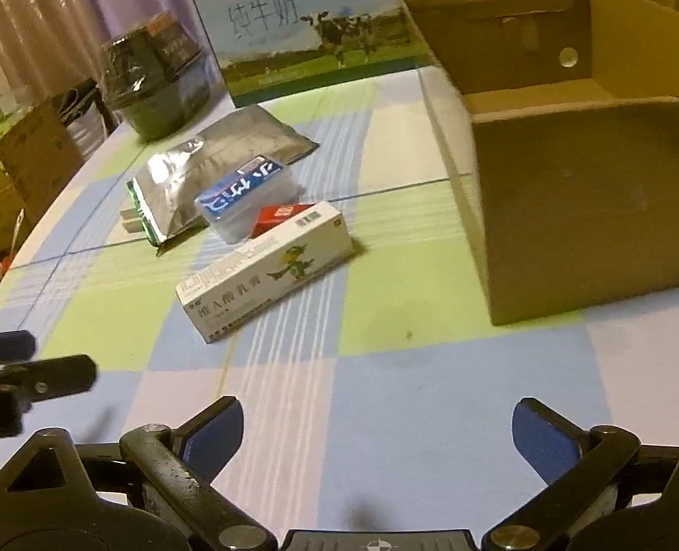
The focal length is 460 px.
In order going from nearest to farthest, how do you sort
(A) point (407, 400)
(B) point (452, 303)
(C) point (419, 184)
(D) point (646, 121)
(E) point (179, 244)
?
(D) point (646, 121), (A) point (407, 400), (B) point (452, 303), (C) point (419, 184), (E) point (179, 244)

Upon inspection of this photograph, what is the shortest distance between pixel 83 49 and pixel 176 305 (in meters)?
1.634

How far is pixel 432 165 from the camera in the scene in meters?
0.402

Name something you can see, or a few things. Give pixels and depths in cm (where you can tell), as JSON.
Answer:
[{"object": "small red packet", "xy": [277, 217]}, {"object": "open brown cardboard box", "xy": [616, 161], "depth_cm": 18.0}, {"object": "dark wrapped tub", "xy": [156, 77], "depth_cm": 58.7}, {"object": "long white carton", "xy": [266, 270], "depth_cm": 31.1}, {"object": "blue label", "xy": [241, 190], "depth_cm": 40.2}, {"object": "silver foil pouch", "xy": [212, 164], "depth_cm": 43.3}]

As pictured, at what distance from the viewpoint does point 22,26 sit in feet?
4.602

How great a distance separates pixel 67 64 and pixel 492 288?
1.977m

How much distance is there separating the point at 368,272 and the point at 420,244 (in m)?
0.043

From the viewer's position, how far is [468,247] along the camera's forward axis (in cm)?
31.4

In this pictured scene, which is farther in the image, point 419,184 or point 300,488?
point 419,184

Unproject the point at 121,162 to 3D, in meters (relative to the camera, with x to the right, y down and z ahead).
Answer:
(-0.337, -0.174, 0.645)

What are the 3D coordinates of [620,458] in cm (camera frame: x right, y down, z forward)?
(5.2, 3.4, 7.1)

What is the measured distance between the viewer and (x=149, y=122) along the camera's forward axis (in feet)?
2.071

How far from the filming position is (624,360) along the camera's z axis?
21.5 centimetres

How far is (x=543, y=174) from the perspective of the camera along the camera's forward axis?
189 millimetres

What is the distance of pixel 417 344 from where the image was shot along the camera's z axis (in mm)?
266

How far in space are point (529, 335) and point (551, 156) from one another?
10.9 cm

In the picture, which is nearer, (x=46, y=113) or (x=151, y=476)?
(x=151, y=476)

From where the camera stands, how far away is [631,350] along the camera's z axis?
21.8cm
